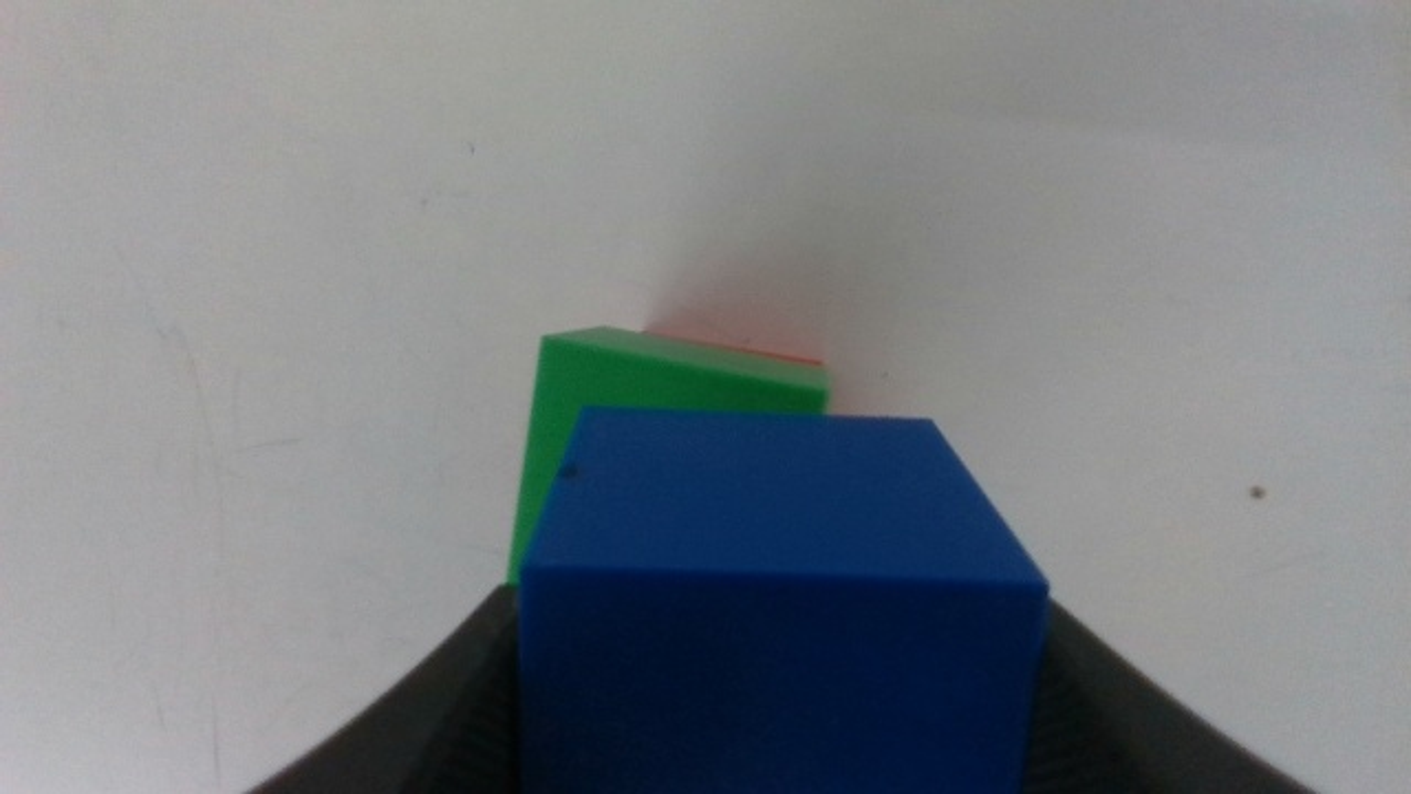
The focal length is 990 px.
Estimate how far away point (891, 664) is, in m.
0.103
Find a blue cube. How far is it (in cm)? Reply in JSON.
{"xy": [785, 587], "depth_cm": 10.1}
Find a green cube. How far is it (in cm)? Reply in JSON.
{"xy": [614, 367], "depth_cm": 19.7}
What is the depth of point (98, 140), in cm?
27.8
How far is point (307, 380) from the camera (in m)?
0.276
